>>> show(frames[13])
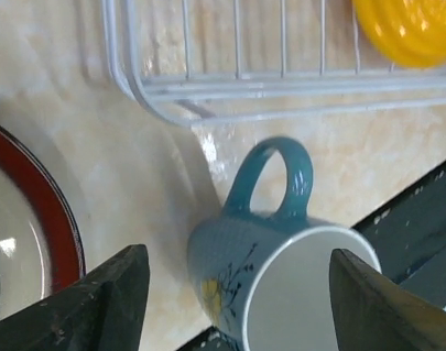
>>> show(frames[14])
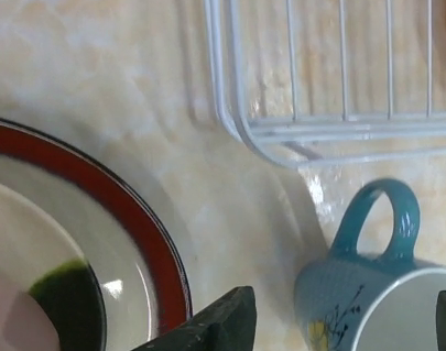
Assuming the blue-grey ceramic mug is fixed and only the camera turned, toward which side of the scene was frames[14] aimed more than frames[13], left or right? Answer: Left
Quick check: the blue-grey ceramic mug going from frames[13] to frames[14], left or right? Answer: Right
